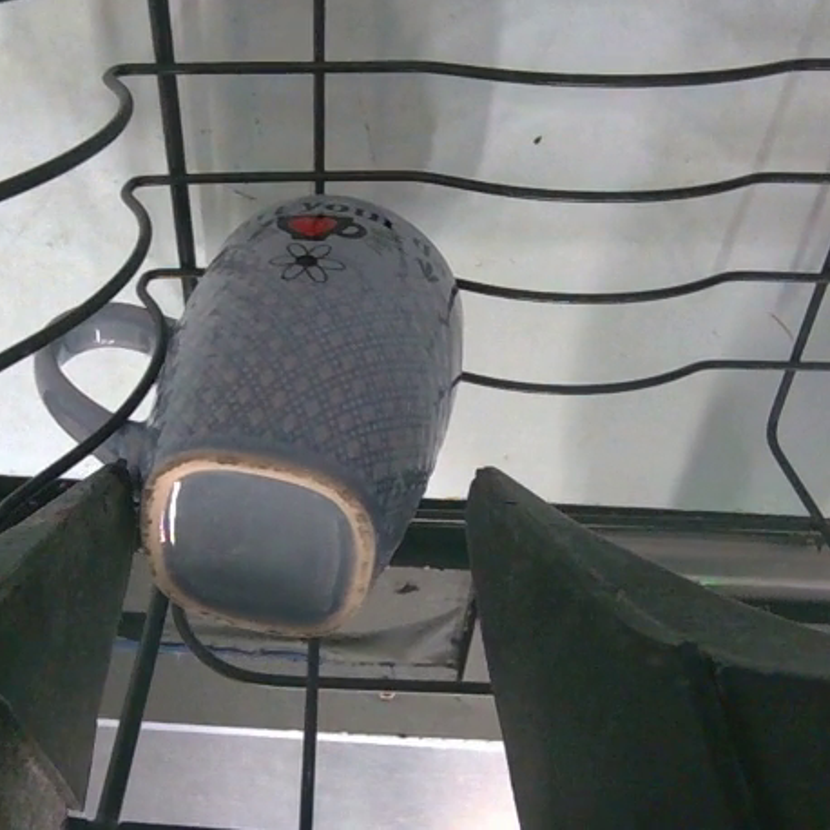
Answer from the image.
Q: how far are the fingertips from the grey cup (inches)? 0.8 inches from the fingertips.
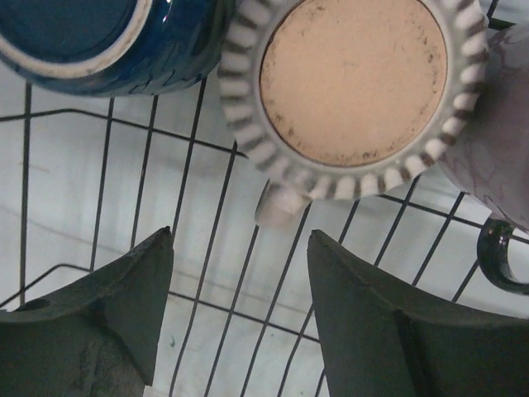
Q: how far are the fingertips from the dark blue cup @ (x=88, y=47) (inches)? 3.5 inches from the fingertips.
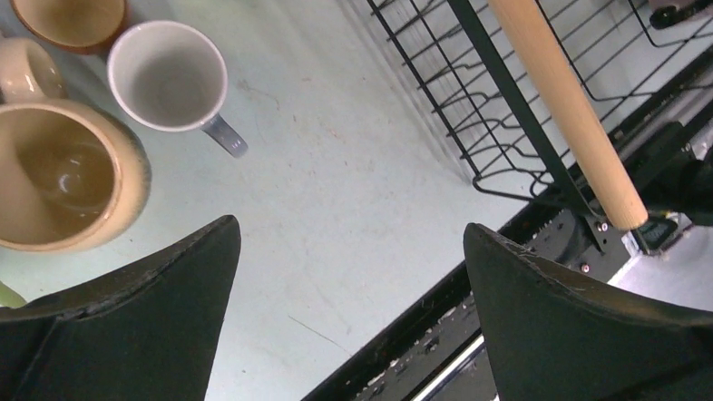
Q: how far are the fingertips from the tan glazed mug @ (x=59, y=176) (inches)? 10.4 inches from the fingertips.
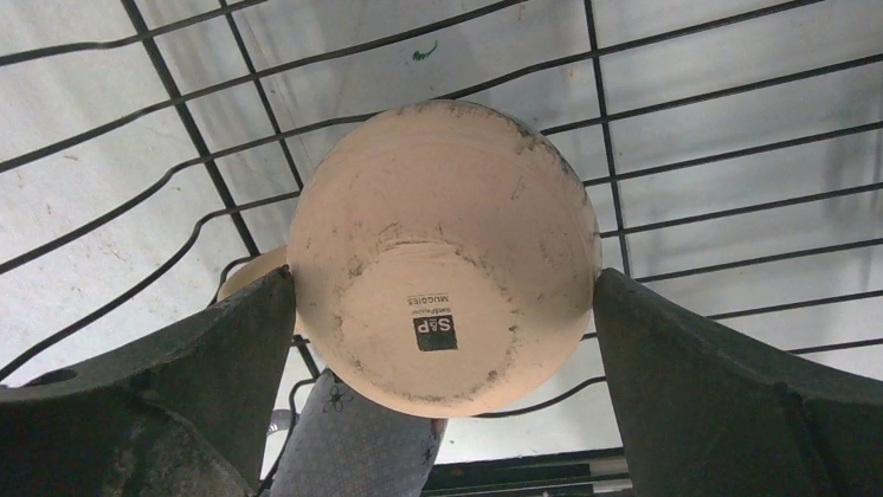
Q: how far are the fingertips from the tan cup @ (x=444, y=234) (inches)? 1.1 inches from the fingertips.
